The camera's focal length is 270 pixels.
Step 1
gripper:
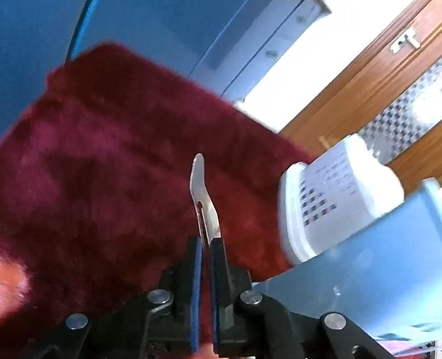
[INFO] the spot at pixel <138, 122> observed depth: 0.211 m.
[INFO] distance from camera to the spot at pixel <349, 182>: 0.209 m.
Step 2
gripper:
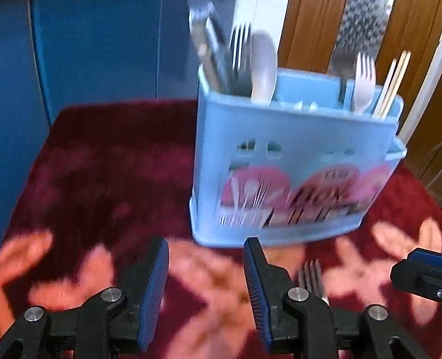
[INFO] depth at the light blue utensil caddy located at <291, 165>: 0.179 m.
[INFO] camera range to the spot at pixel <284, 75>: 0.200 m.
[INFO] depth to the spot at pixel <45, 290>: 0.166 m.
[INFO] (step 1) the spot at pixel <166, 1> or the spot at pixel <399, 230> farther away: The spot at pixel <166, 1>.
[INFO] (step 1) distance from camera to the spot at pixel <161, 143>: 0.212 m.
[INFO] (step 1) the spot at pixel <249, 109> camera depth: 1.632 m.
